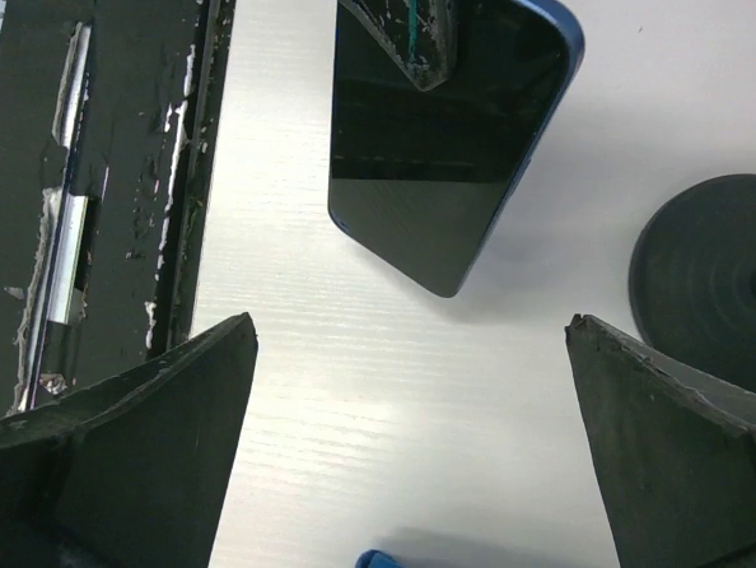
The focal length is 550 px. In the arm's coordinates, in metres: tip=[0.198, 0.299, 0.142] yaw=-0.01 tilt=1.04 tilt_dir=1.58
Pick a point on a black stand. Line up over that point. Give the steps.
Black stand: at (695, 275)
Where the gripper would land: (422, 336)
Gap right in the picture ≈ 0.130 m
Gap up in the picture ≈ 0.028 m
Picture right, in the arm's axes = (cos(yaw), sin(yaw)) = (cos(-0.01), sin(-0.01)) = (1.000, -0.010)
Picture up, in the arm's axes = (-sin(yaw), cos(yaw)) = (0.010, 1.000)
Move = gap right × picture right + gap up × picture up = 0.130 × (1.000, -0.010) + 0.028 × (0.010, 1.000) = (0.130, 0.027) m
Target = tip + move = (0.198, 0.299) + (0.130, 0.027) = (0.328, 0.326) m
Distance to move = √(0.130² + 0.027²) = 0.133 m
Lined up already (within 0.02 m)? 0.133 ≥ 0.02, so no
